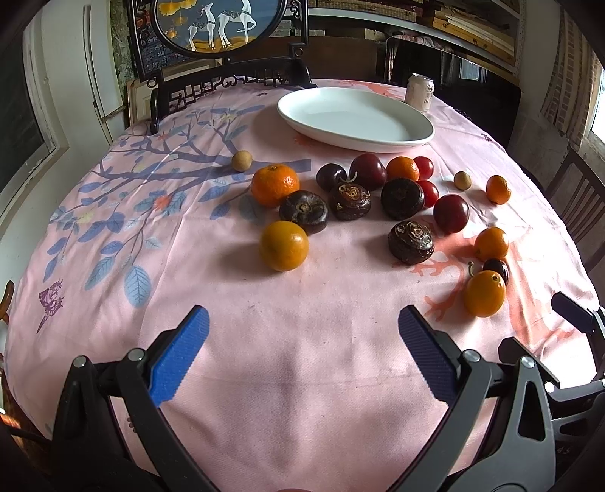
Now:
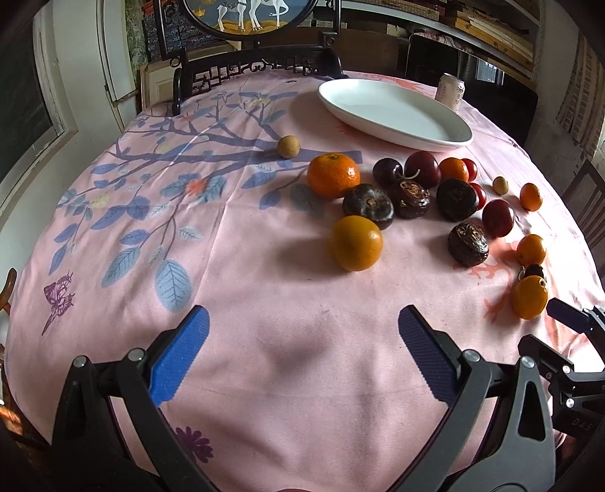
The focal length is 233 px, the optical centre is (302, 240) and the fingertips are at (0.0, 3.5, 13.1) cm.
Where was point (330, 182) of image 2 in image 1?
[267, 192]
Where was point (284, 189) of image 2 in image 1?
[233, 201]
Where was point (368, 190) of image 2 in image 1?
[301, 197]
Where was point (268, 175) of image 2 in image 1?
[222, 188]
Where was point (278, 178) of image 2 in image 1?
[231, 190]
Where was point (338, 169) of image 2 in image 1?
[274, 180]
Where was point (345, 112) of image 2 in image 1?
[297, 123]
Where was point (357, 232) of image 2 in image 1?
[279, 235]
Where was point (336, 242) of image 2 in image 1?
[263, 245]
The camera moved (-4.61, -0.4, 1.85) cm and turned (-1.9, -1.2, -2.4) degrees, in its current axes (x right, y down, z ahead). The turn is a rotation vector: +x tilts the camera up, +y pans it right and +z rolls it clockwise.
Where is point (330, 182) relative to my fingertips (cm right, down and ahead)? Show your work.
Match in image 1: (267, 192)
Lens distortion: small
Without the rotation = (267, 192) rotated by (1.9, 1.2, 2.4) degrees = (274, 183)
Disparity in x = 274 - 330 = -56 px
Pixels from centre = 274 - 302 = -28 px
Depth = (focal length * move right - pixels from centre * move ahead) / disparity = (233 * (-4.61) - (-28) * 1.85) / (-56) = (-1074.13 - (-51.8)) / (-56) = -1022.33 / (-56) = 18.3 cm
Right of the camera ~ 2.2 cm
Down from the camera ~ -4.7 cm
From the fingertips = (right, down, depth) - fingertips = (2.2, -4.7, 18.3) - (0.0, 3.5, 13.1) = (2.2, -8.2, 5.2) cm
If I closed now, would that point be between the fingertips? no
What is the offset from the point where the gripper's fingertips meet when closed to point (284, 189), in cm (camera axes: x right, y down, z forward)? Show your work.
Match in image 1: (233, 201)
Lens distortion: small
Without the rotation = (233, 201) rotated by (1.9, 1.2, 2.4) degrees = (240, 191)
Disparity in x = 240 - 284 = -44 px
Pixels from centre = 240 - 302 = -62 px
Depth = (focal length * move right - pixels from centre * move ahead) / disparity = (233 * (-4.61) - (-62) * 1.85) / (-44) = (-1074.13 - (-114.7)) / (-44) = -959.43 / (-44) = 21.8 cm
Right of the camera = (x - centre x) * depth / focal length = (284 - 302) * 21.8 / 233 = -1.7 cm
Down from the camera = (y - centre y) * depth / focal length = (189 - 240) * 21.8 / 233 = -4.8 cm
From the fingertips = (right, down, depth) - fingertips = (-1.7, -4.8, 21.8) - (0.0, 3.5, 13.1) = (-1.7, -8.3, 8.7) cm
If I closed now, would that point be between the fingertips? no
